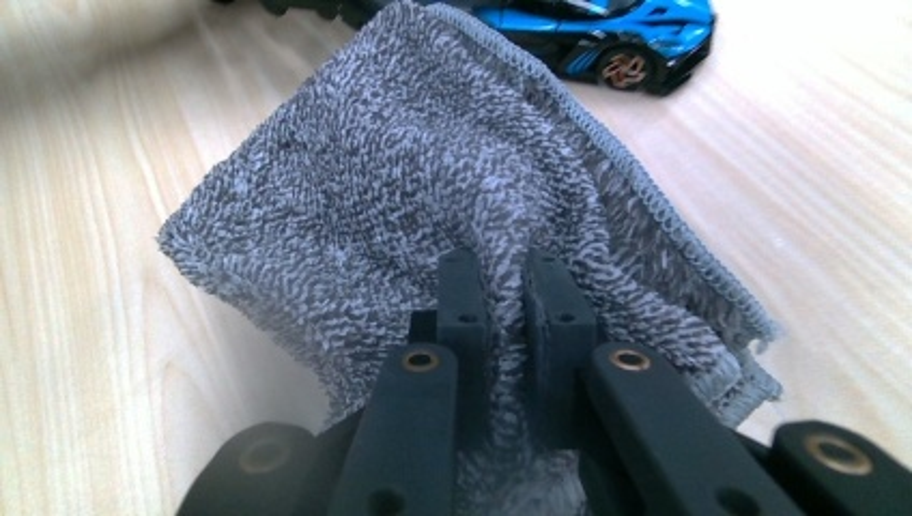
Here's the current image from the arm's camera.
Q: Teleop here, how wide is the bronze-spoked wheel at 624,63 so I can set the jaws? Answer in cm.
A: around 2.2 centimeters
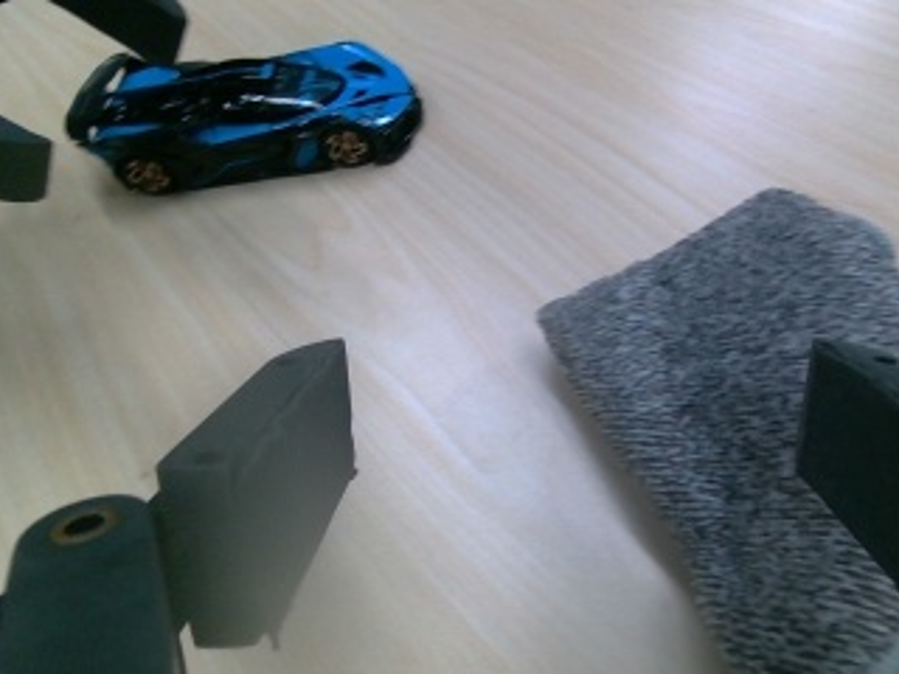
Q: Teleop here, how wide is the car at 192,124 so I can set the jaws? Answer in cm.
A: around 5.6 centimeters
